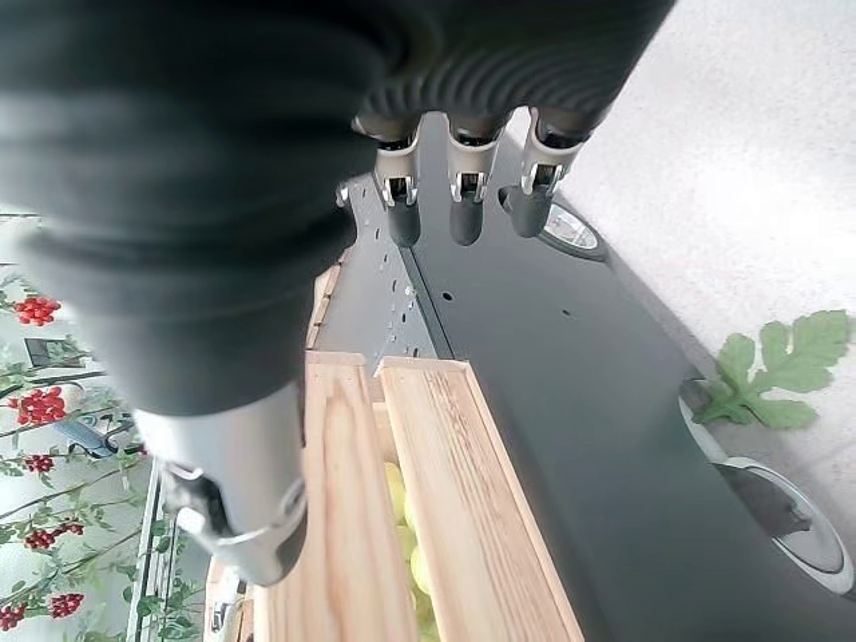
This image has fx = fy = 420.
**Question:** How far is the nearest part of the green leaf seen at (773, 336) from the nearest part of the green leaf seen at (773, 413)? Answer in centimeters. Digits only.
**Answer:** 3.3

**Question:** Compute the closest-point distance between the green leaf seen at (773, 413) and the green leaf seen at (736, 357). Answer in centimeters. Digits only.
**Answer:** 1.8

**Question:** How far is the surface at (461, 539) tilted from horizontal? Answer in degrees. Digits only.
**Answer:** 85

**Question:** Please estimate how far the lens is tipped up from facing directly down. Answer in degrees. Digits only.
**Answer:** 62

